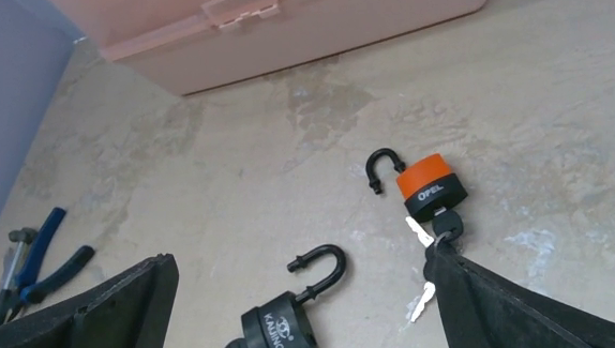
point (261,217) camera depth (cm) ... 45.8
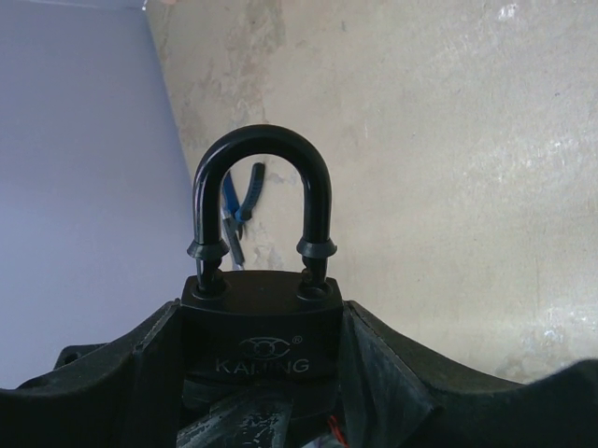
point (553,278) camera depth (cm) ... 31.2
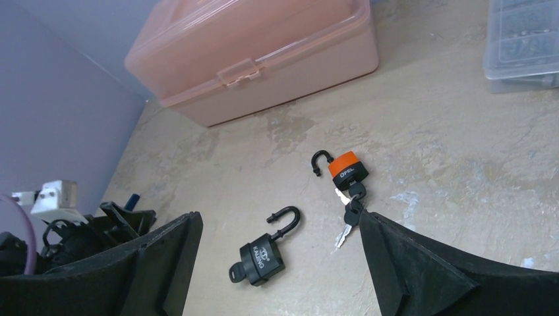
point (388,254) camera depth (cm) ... 10.9
